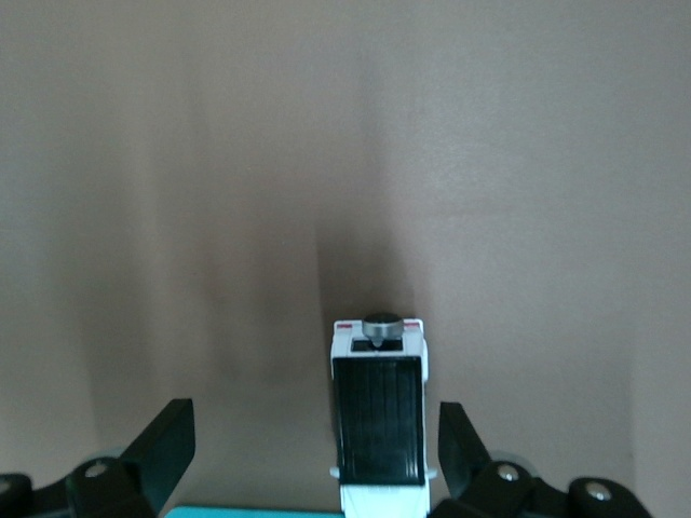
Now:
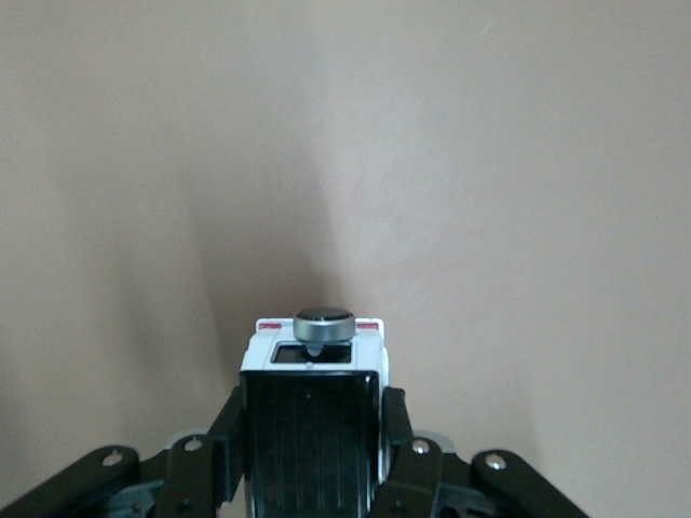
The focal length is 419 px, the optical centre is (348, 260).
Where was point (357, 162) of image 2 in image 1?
[504, 91]
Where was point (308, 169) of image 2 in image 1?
[454, 93]
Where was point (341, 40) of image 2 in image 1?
out of view
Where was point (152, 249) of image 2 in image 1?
[300, 152]
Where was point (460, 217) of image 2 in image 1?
[597, 158]
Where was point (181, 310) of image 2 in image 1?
[318, 211]
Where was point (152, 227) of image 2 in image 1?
[304, 131]
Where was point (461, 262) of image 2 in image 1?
[589, 203]
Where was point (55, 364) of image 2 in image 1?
[204, 243]
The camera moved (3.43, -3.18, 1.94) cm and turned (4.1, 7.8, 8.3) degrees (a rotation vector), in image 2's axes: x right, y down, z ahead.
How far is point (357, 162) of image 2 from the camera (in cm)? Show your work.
In image 1: (504, 91)
Lens distortion: small
Corrected for the turn = (504, 91) rotated by (-4.1, -7.8, -8.3) degrees = (417, 115)
Disparity in x = 417 - 357 = 60 px
Pixels from centre = 417 - 348 = 69 px
Depth = (focal length * move right - pixels from centre * move ahead) / disparity = (419 * 3.43 - 69 * 1.94) / 60 = (1437.17 - 133.86) / 60 = 1303.31 / 60 = 21.7 cm
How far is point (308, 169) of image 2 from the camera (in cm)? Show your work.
In image 1: (454, 93)
Lens distortion: small
Corrected for the turn = (454, 93) rotated by (-4.1, -7.8, -8.3) degrees = (372, 121)
Disparity in x = 372 - 308 = 64 px
Pixels from centre = 372 - 348 = 24 px
Depth = (focal length * move right - pixels from centre * move ahead) / disparity = (419 * 3.43 - 24 * 1.94) / 64 = (1437.17 - 46.56) / 64 = 1390.61 / 64 = 21.7 cm
